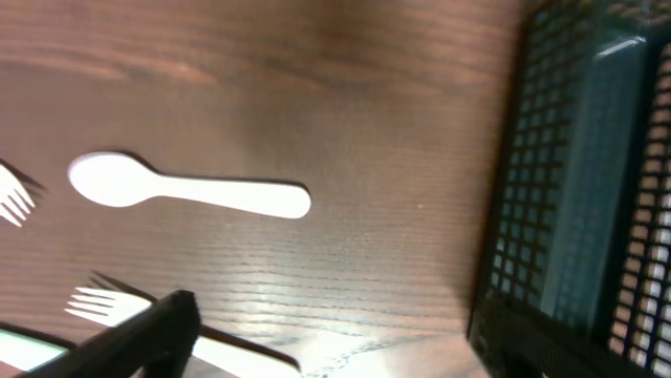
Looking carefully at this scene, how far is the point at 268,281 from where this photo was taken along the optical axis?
0.247 meters

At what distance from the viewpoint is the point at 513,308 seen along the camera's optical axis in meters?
0.082

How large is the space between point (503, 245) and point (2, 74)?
361 mm

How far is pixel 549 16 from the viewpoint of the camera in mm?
243

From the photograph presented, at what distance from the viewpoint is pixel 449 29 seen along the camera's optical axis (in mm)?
253

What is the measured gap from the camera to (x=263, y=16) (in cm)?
23.8

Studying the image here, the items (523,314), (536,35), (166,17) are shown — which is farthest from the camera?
(536,35)

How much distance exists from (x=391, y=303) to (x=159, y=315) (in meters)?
0.203

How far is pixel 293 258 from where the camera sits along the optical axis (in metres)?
0.248

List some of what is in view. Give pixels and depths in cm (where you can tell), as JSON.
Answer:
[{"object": "white spoon", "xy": [190, 189], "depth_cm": 23.7}, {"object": "black basket", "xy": [587, 189]}, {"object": "fork", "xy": [106, 306], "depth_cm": 23.3}]

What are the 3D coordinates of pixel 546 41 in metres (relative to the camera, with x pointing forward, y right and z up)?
(0.243, 0.150, 0.106)

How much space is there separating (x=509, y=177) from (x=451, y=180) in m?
0.042

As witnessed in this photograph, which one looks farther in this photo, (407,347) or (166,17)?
(407,347)

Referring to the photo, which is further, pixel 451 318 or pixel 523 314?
pixel 451 318

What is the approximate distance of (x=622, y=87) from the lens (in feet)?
0.783

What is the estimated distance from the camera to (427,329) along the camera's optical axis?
262 millimetres

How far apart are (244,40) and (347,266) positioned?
0.177m

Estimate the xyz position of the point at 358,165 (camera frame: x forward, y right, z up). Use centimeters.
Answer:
(25.0, 1.5, 1.7)
